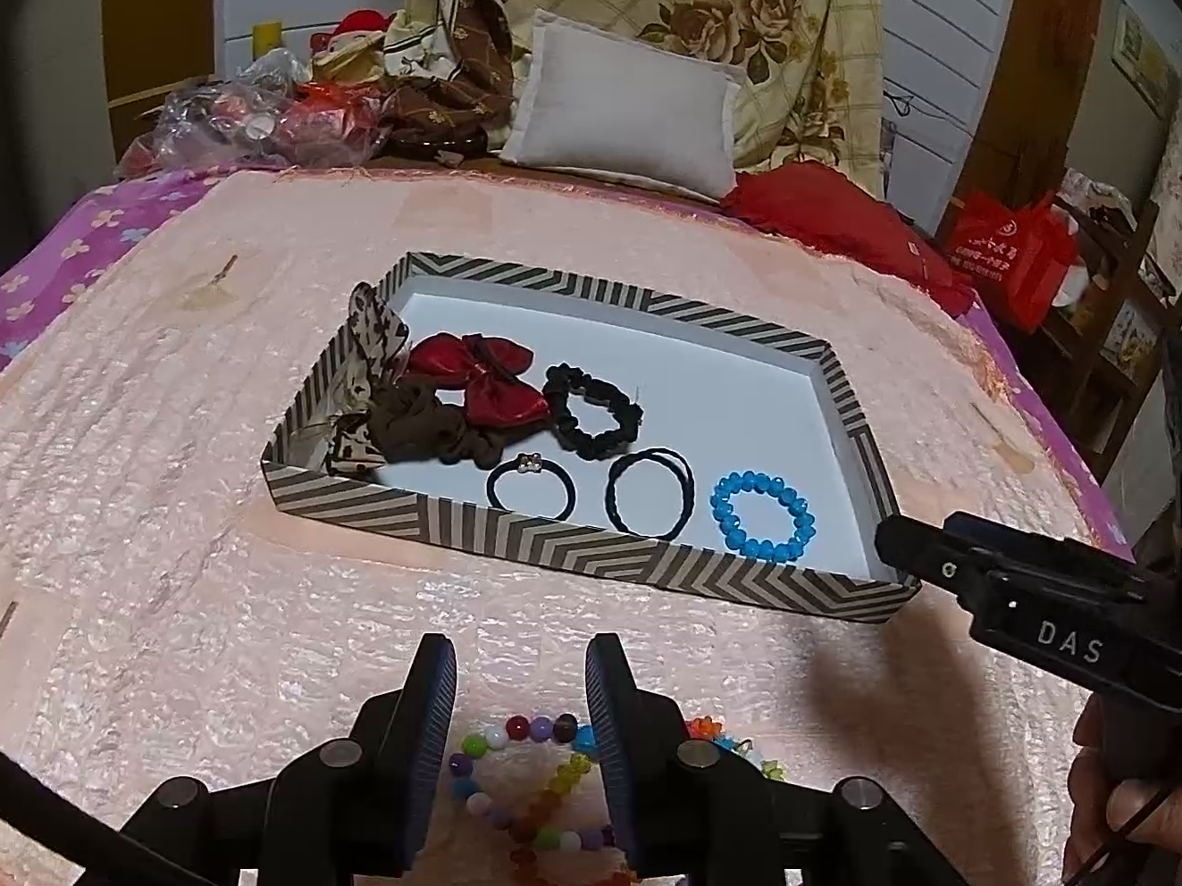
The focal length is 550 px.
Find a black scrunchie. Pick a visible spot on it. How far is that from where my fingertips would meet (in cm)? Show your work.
Where the fingertips would meet: at (523, 652), depth: about 13.1 cm
Black scrunchie: at (565, 379), depth: about 31.3 cm
Ahead = object depth - fingertip depth = 31.3 - 13.1 = 18.2 cm
Right of the fingertips: about 2.4 cm
Down from the fingertips: about -11.0 cm
Distance = sqrt(ahead^2 + right^2 + down^2) = sqrt(18.2^2 + 2.4^2 + (-11.0)^2) = 21.4 cm
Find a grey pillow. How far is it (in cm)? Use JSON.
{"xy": [609, 109], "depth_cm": 74.5}
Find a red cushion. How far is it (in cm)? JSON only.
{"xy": [802, 202], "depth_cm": 65.1}
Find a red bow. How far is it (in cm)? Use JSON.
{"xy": [485, 367], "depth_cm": 31.1}
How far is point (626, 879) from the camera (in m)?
0.17
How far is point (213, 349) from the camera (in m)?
0.34
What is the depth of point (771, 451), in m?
0.32
